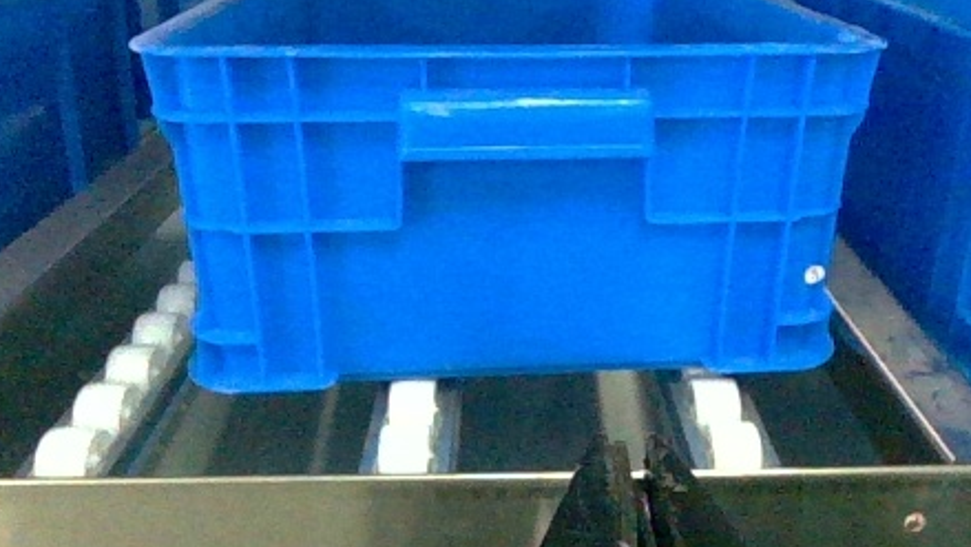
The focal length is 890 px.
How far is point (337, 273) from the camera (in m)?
0.398
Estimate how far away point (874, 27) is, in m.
0.537
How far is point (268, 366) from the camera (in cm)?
41.2
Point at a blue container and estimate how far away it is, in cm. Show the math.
Position in the image: (441, 180)
Opposite edges: (181, 176), (846, 148)
Apparent size = sqrt((846 - 181)^2 + (176 - 148)^2) = 666 px
Real size: about 29.0 cm
Distance from the camera = focal length * real size / apparent size = 890 * 29.0 / 666 = 38.8 cm
